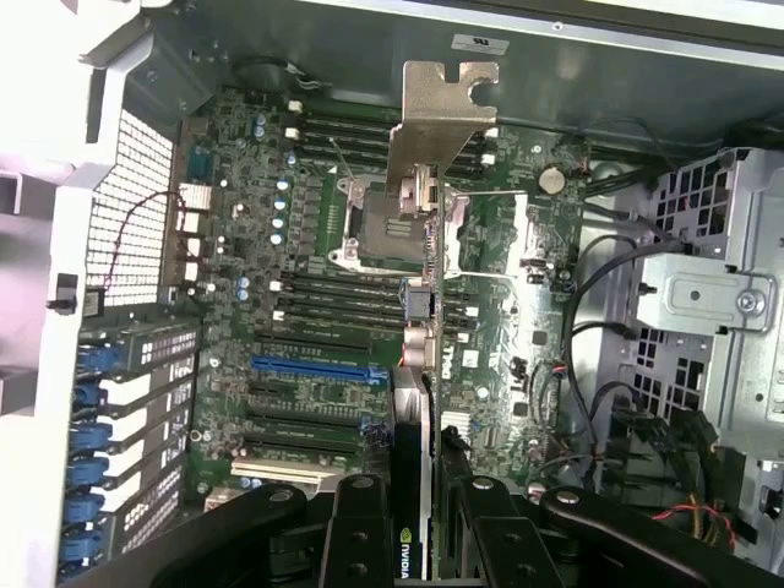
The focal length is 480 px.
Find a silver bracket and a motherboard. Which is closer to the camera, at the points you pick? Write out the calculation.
Silver bracket: pixel (692, 297), depth ~ 30.0 cm
Motherboard: pixel (311, 260), depth ~ 37.2 cm
Compare the depths: 30.0 < 37.2
Closer: silver bracket
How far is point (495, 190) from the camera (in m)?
0.373
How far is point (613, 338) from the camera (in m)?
0.394
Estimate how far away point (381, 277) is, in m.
0.374
